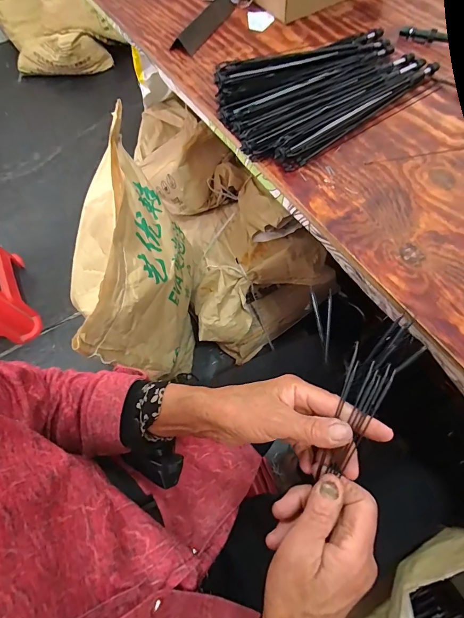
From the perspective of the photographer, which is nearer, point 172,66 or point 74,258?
point 172,66

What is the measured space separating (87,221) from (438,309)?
2.423ft

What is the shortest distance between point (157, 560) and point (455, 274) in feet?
1.396

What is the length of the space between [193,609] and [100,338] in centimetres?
39.1

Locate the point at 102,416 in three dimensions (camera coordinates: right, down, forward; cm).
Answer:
(-12.5, 10.4, 32.6)

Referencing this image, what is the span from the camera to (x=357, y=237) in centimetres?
42.8

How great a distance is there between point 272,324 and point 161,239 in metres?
0.450

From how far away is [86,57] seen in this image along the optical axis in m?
2.107

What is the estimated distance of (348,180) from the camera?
473 millimetres

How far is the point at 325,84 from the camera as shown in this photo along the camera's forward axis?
0.535 meters

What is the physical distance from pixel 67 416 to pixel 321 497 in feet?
0.802

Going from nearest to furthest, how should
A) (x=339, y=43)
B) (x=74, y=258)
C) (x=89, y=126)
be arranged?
1. (x=339, y=43)
2. (x=74, y=258)
3. (x=89, y=126)

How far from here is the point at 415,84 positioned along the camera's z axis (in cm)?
55.5

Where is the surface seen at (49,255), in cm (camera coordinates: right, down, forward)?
(-80.6, -23.9, 150.0)

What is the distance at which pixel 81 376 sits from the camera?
14.19 inches

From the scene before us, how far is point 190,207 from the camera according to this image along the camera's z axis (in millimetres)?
953

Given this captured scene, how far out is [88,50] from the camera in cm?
207.6

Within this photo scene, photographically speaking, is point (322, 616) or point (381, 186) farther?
point (381, 186)

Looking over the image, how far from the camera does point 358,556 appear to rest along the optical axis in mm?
239

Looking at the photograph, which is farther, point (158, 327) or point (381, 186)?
point (158, 327)

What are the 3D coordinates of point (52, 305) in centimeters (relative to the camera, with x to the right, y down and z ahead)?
(-73.2, -1.6, 138.7)

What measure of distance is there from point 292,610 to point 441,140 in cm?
59.0

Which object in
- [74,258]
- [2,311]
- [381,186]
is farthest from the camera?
[2,311]
